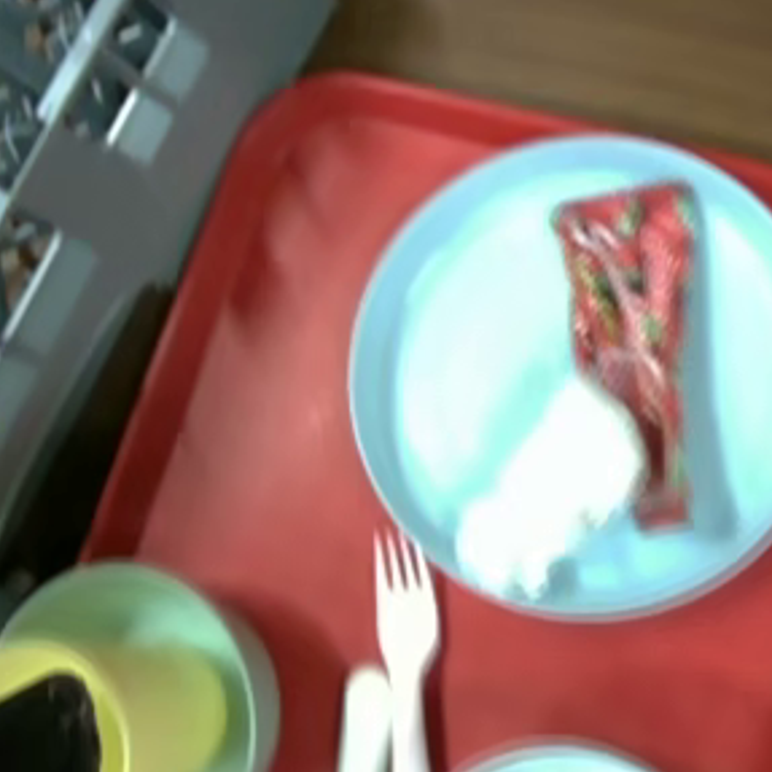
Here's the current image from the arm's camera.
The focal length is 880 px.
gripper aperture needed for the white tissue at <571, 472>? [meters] 0.043 m
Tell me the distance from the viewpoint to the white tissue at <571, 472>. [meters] 0.323 m
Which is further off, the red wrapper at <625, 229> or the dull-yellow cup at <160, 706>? the red wrapper
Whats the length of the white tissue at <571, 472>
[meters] 0.087 m
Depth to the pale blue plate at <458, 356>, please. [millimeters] 361 mm
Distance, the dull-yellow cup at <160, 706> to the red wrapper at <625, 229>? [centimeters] 24.3 cm
